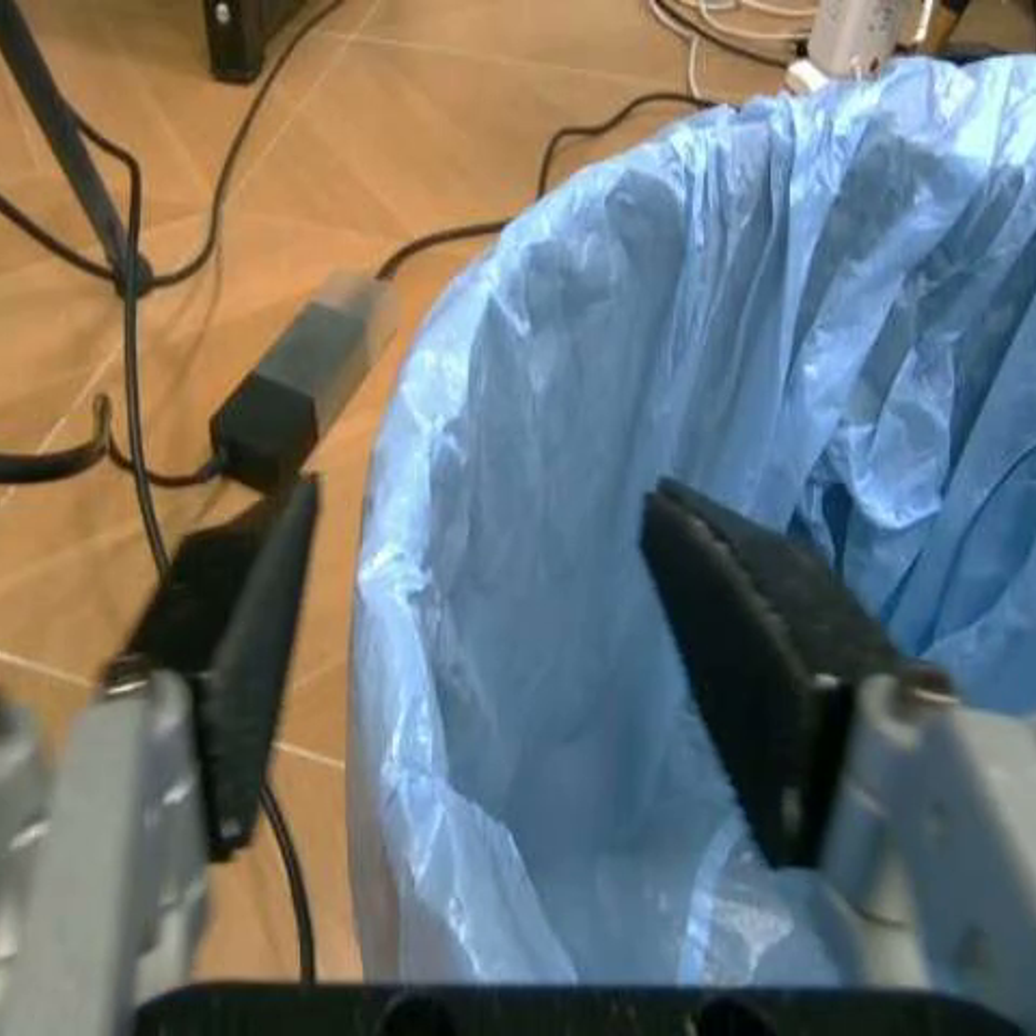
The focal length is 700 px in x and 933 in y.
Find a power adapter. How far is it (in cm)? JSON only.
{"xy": [275, 415], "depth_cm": 46.1}
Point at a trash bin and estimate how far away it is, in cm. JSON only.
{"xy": [832, 311], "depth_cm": 17.3}
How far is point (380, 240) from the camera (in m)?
0.638
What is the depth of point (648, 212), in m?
0.153
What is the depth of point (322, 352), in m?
0.495
